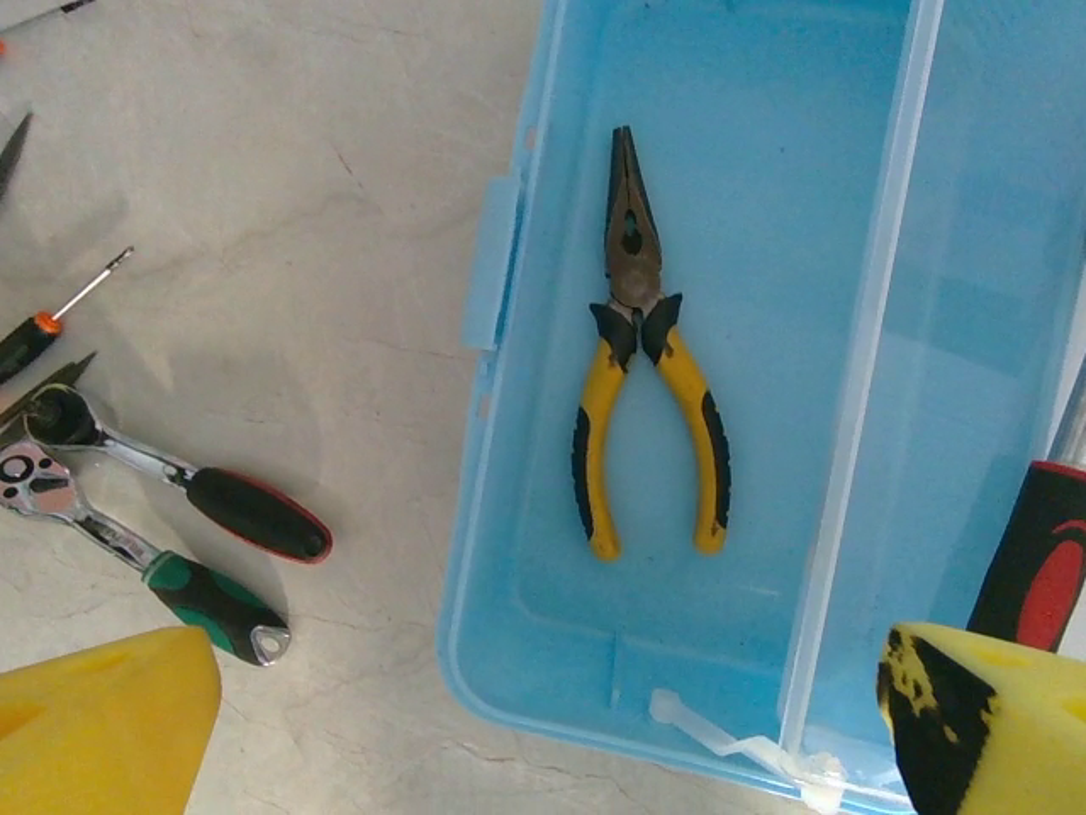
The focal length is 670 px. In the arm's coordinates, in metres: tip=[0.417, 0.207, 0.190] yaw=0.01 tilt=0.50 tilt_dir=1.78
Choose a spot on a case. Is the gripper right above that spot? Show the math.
Case: at (509, 561)
Going straight down, the gripper lands at: (590, 514)
Gap right in the picture ≈ -0.033 m
Gap up in the picture ≈ -0.020 m
Picture right, in the arm's axes = (cos(yaw), sin(yaw)) = (cos(0.01), sin(0.01)) = (1.000, 0.010)
Picture up, in the arm's axes = (-sin(yaw), cos(yaw)) = (-0.010, 1.000)
Move = gap right × picture right + gap up × picture up = -0.033 × (1.000, 0.010) + (-0.020) × (-0.010, 1.000) = (-0.033, -0.020) m
Goal = tip + move = (0.417, 0.207) + (-0.033, -0.020) = (0.384, 0.187) m
Distance to move = √((-0.033)² + (-0.020)²) = 0.039 m
Lined up (within 0.02 m)? 0.039 ≥ 0.02, so no
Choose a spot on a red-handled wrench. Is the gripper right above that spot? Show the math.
Red-handled wrench: at (258, 515)
Going straight down, the gripper lands at: (590, 514)
Gap right in the picture ≈ -0.134 m
Gap up in the picture ≈ -0.001 m
Picture right, in the arm's axes = (cos(yaw), sin(yaw)) = (cos(0.01), sin(0.01)) = (1.000, 0.010)
Picture up, in the arm's axes = (-sin(yaw), cos(yaw)) = (-0.010, 1.000)
Move = gap right × picture right + gap up × picture up = -0.134 × (1.000, 0.010) + (-0.001) × (-0.010, 1.000) = (-0.134, -0.002) m
Goal = tip + move = (0.417, 0.207) + (-0.134, -0.002) = (0.283, 0.205) m
Distance to move = √((-0.134)² + (-0.002)²) = 0.134 m
Lined up (within 0.02 m)? 0.134 ≥ 0.02, so no
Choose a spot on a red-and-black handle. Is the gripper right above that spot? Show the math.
Red-and-black handle: at (1035, 569)
Going straight down, the gripper lands at: (590, 514)
Gap right in the picture ≈ 0.110 m
Gap up in the picture ≈ -0.003 m
Picture right, in the arm's axes = (cos(yaw), sin(yaw)) = (cos(0.01), sin(0.01)) = (1.000, 0.010)
Picture up, in the arm's axes = (-sin(yaw), cos(yaw)) = (-0.010, 1.000)
Move = gap right × picture right + gap up × picture up = 0.110 × (1.000, 0.010) + (-0.003) × (-0.010, 1.000) = (0.110, -0.002) m
Goal = tip + move = (0.417, 0.207) + (0.110, -0.002) = (0.527, 0.205) m
Distance to move = √(0.110² + (-0.002)²) = 0.110 m
Lined up (within 0.02 m)? 0.110 ≥ 0.02, so no
